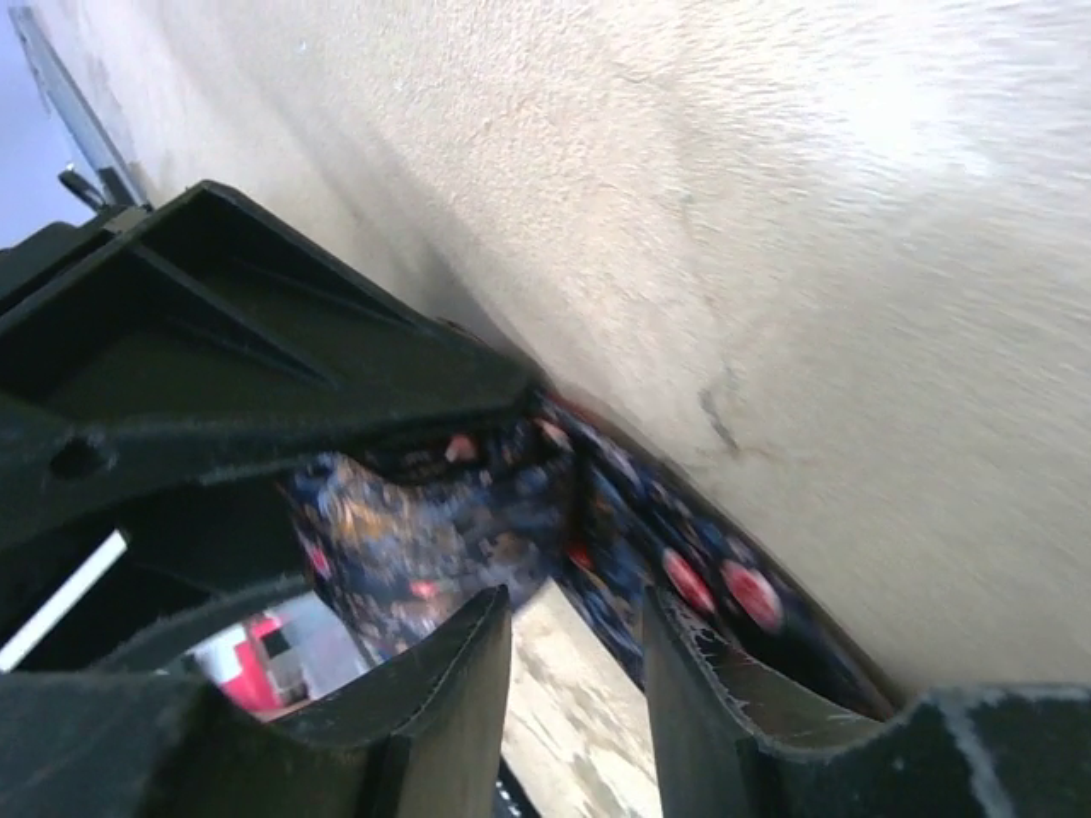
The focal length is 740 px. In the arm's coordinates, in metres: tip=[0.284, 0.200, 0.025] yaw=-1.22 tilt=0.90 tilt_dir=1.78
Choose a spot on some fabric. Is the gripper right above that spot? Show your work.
Fabric: pixel (517, 506)
Where the gripper would land: (635, 559)
Offset right in the picture ≈ -0.015 m
Offset up in the picture ≈ 0.015 m
Picture right, in the arm's axes = (cos(yaw), sin(yaw)) = (cos(-1.22), sin(-1.22)) = (0.344, -0.939)
Picture up, in the arm's axes = (-sin(yaw), cos(yaw)) = (0.939, 0.344)
Move = offset right · picture right + offset up · picture up = -0.015 · (0.344, -0.939) + 0.015 · (0.939, 0.344) = (0.009, 0.019) m
Goal = tip + move = (0.284, 0.200) + (0.009, 0.019) = (0.293, 0.219) m
Distance to move = √(0.009² + 0.019²) = 0.021 m
Lined up (within 0.02 m)? 0.021 ≥ 0.02, so no
